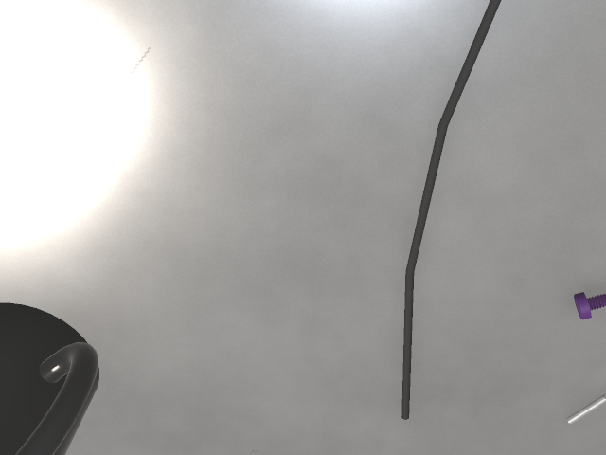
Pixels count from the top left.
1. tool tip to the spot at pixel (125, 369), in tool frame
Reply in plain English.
11 centimetres to the left, 16 centimetres down and 18 centimetres forward in the gripper frame.
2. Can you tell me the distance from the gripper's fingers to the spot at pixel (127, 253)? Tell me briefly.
Around 23 centimetres, I'd say.
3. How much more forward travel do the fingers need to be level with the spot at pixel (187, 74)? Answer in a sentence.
The spot at pixel (187, 74) is 18 centimetres ahead.
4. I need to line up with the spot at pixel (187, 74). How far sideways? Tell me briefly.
6 centimetres to the left or so.
